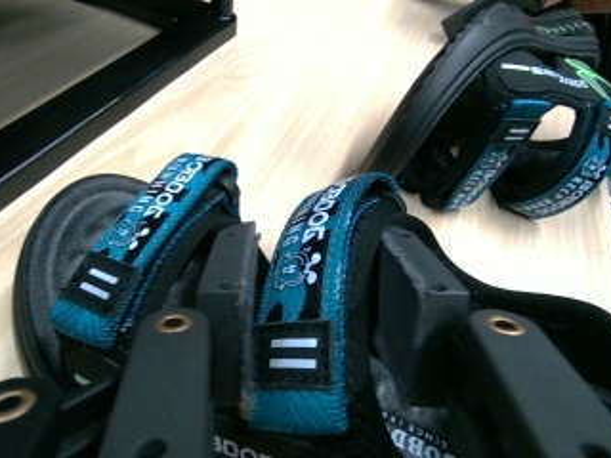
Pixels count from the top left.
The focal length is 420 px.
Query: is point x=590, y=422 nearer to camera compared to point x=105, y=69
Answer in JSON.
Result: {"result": true}
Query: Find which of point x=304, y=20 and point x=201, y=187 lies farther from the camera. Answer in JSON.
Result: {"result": "point x=304, y=20"}
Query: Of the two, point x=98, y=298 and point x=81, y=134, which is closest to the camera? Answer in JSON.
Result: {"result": "point x=98, y=298"}
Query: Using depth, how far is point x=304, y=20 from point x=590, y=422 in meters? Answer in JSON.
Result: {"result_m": 0.36}
